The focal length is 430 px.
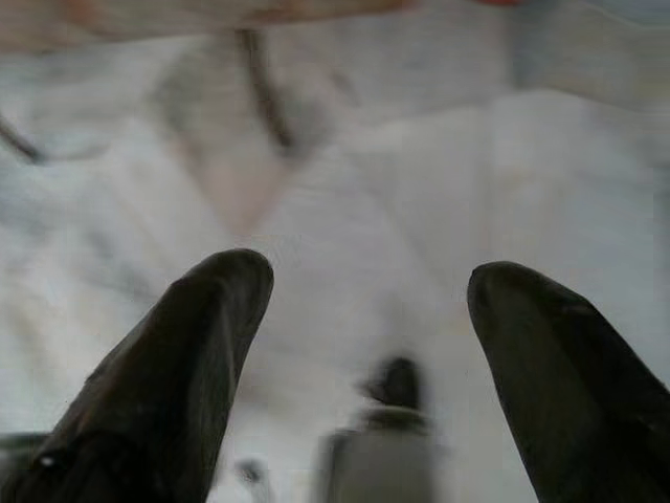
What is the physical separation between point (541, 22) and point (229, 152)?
59.2 cm

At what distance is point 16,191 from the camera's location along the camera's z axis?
75.4 centimetres

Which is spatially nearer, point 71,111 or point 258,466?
point 258,466

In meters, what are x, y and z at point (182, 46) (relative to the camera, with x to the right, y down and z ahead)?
(-0.280, -0.359, 0.744)

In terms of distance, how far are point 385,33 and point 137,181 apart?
508mm

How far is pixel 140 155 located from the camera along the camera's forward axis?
0.734m

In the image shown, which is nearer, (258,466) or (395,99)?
(258,466)

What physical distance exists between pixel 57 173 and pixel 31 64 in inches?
8.70

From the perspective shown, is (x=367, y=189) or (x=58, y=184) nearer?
(x=367, y=189)

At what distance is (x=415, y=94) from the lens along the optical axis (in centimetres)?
71.0

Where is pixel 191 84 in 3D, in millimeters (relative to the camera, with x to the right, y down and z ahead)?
(-262, -288, 737)

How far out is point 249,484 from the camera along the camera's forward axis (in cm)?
60.5

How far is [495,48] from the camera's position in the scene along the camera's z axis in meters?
0.724

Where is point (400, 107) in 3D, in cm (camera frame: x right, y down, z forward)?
(10.6, -23.5, 70.5)

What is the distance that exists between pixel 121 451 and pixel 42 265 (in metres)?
0.806

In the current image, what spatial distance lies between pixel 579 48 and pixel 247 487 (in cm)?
90.0

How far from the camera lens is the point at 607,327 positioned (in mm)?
82

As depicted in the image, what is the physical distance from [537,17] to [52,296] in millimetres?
980

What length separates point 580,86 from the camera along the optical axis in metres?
0.717

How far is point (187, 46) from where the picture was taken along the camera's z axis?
0.743 meters

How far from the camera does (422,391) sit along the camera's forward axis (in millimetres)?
591
